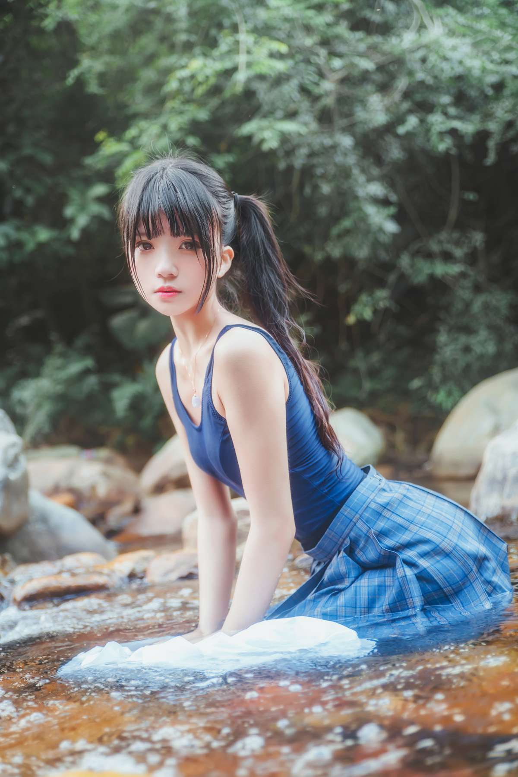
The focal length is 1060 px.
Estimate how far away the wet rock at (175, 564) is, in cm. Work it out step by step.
Edge pixels: (146, 571), (197, 562)
Physical size: about 10.3 cm
Apparent size = sqrt((197 - 146)^2 + (571 - 562)^2) = 52 px
Distance = focal length * physical size / apparent size = 1060 * 10.3 / 52 = 210.0 cm
